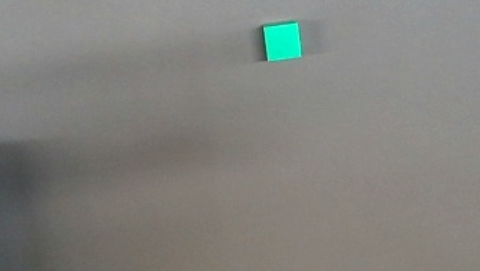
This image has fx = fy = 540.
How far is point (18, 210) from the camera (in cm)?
63.1
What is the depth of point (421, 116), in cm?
59.2
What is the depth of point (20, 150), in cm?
61.2
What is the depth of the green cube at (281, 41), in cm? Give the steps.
True size ≈ 3.7 cm
Edges: (280, 24), (284, 60)
Size in pixels = √((284 − 280)² + (60 − 24)²) = 36 px
Distance from the camera = focal length × true size ÷ size in pixels = 540 × 3.7 ÷ 36 = 55.5 cm
